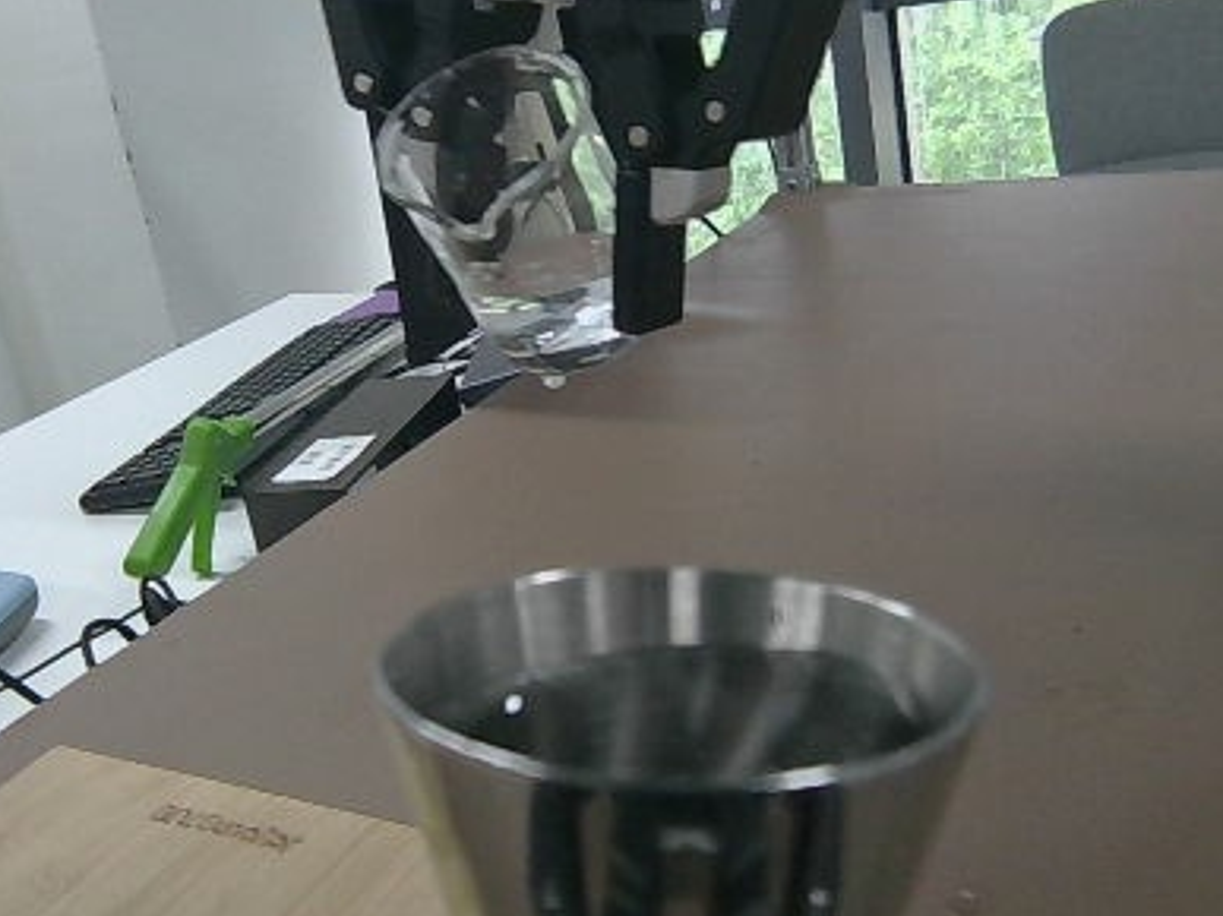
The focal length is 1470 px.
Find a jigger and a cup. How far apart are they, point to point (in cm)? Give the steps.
Jigger: at (753, 712), depth: about 12.9 cm
Cup: at (494, 159), depth: about 36.3 cm
Offset across the image: about 9.2 cm
Depth offset = 36.3 - 12.9 = 23.4 cm
Straight-line distance = sqrt(offset across the image^2 + depth offset^2) = sqrt(9.2^2 + 23.4^2) = 25.1 cm
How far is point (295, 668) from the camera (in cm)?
69.1
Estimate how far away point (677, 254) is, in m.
0.371
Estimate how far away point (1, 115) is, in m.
2.445
